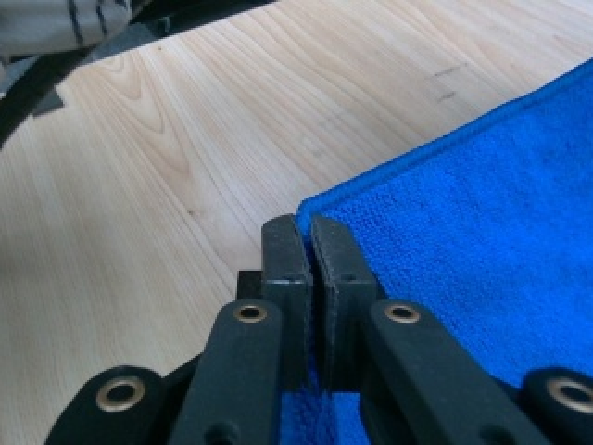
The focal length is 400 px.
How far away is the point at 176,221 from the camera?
0.675ft

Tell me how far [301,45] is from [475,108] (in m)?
0.131

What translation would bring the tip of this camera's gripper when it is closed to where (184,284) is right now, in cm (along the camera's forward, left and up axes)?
(7.2, 5.3, -2.3)

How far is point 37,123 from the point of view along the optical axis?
24.6cm

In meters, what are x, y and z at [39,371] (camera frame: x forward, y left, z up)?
(0.159, 0.107, -0.062)

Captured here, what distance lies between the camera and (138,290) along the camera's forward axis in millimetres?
182

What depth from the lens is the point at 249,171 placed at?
0.745 feet

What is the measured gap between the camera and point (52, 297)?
179mm

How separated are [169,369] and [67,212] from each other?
4.18 inches

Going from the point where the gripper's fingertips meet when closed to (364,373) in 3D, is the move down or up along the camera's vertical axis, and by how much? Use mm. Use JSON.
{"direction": "down", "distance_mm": 21}

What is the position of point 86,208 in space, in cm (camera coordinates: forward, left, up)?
(20.9, 11.3, 0.8)

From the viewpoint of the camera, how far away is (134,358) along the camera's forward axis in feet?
0.539

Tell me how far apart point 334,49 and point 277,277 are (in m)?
0.264

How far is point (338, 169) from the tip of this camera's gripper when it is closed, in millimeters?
125

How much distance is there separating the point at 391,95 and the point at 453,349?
23.4cm

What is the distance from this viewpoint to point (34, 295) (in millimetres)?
179

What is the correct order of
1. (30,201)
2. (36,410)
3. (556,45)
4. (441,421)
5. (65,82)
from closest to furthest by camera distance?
1. (441,421)
2. (36,410)
3. (30,201)
4. (65,82)
5. (556,45)

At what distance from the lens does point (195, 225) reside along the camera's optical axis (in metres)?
0.205

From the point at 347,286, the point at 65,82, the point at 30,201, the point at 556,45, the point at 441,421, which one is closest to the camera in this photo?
the point at 441,421

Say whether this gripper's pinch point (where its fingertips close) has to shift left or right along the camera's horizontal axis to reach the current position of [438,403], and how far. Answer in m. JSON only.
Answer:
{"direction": "right", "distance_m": 0.017}

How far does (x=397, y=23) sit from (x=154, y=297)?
0.914 feet

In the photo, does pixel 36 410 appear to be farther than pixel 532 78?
No

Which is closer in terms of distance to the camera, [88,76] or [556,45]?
[88,76]

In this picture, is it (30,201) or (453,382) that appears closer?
(453,382)

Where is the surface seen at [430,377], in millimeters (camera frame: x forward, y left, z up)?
(56, -18, -21)

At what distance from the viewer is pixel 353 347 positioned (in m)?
0.079

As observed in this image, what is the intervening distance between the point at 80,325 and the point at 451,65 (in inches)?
11.15
